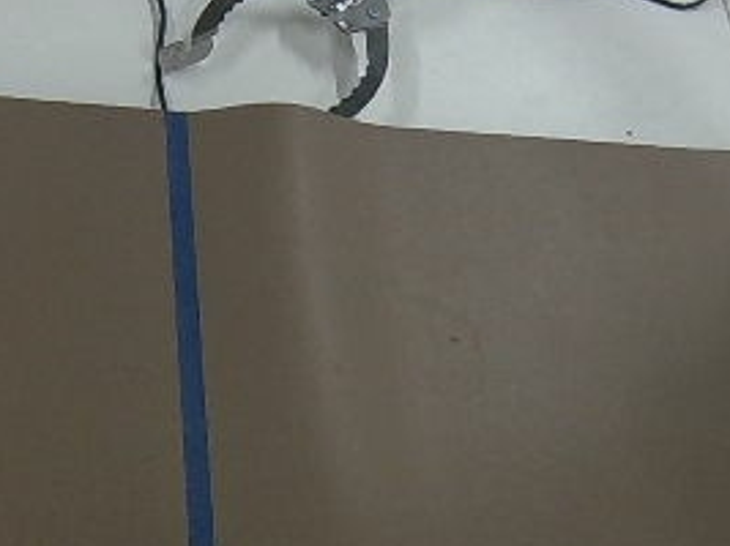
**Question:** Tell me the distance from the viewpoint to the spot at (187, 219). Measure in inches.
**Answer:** 22.2 in

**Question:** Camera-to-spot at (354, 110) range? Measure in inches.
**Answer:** 29.0 in

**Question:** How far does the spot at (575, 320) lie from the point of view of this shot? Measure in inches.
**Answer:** 23.3 in

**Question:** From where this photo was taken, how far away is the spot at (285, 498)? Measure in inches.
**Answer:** 20.0 in

